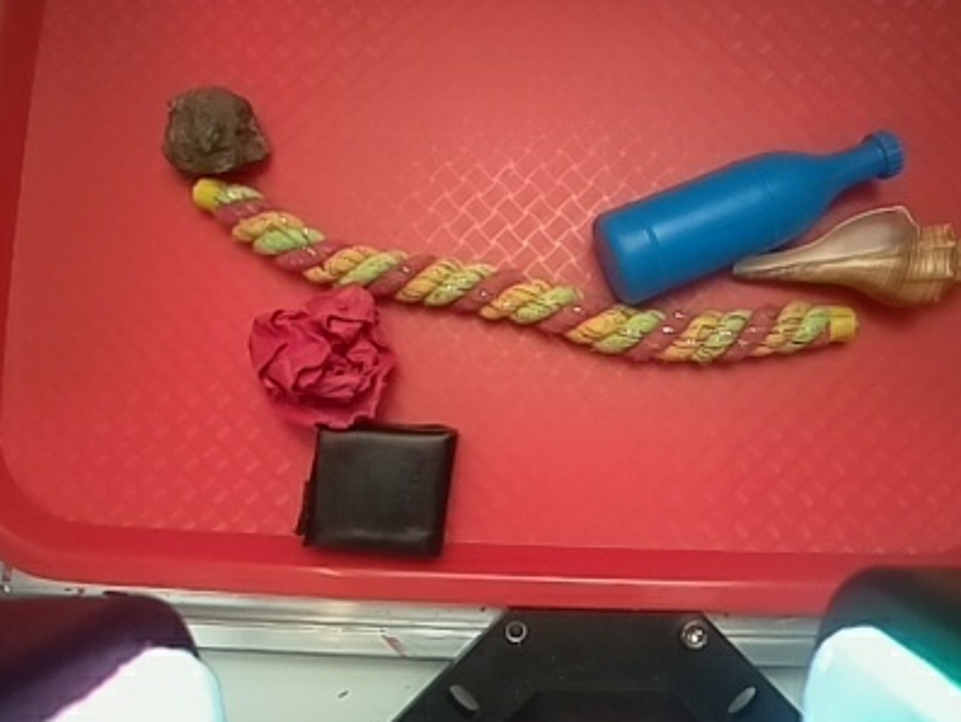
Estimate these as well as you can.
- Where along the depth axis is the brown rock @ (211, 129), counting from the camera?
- About 294 mm
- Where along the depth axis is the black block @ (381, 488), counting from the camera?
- About 267 mm
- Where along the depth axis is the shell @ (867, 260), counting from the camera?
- About 279 mm
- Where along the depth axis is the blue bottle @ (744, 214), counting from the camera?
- About 275 mm
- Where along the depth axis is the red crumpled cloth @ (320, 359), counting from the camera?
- About 278 mm
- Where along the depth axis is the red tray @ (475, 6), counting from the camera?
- About 312 mm
